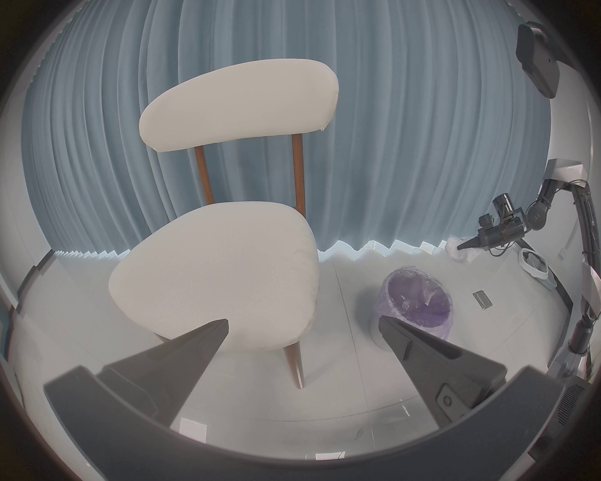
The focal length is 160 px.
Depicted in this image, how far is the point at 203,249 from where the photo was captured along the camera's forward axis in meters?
0.271

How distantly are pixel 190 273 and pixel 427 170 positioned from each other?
41.41 inches

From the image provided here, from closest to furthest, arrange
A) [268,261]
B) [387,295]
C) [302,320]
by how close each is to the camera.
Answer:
[302,320], [268,261], [387,295]

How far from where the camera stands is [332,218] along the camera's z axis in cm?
79.1

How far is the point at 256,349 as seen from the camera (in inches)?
6.18

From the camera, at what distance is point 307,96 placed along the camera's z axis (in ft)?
0.783

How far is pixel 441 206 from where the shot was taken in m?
0.792

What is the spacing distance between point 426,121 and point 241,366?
120.8 cm

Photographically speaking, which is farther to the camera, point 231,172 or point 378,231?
point 378,231

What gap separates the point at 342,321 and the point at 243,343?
539mm

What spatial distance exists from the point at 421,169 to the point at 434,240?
0.507 metres

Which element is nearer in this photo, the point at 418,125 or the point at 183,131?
the point at 183,131

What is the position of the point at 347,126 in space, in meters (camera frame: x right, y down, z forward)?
(0.191, -0.468, 0.563)

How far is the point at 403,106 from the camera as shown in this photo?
507 millimetres

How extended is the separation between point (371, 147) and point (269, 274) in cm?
67.5

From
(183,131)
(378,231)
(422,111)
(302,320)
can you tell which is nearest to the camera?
(302,320)

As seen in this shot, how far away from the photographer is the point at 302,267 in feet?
0.751

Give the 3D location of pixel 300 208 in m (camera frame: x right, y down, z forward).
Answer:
(-0.001, -0.102, 0.503)

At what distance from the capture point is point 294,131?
0.303m

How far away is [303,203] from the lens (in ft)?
1.626

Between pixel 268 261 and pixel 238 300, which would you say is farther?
pixel 268 261

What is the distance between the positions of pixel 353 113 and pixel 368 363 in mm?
937

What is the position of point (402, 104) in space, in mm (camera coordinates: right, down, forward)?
(430, -577, 486)
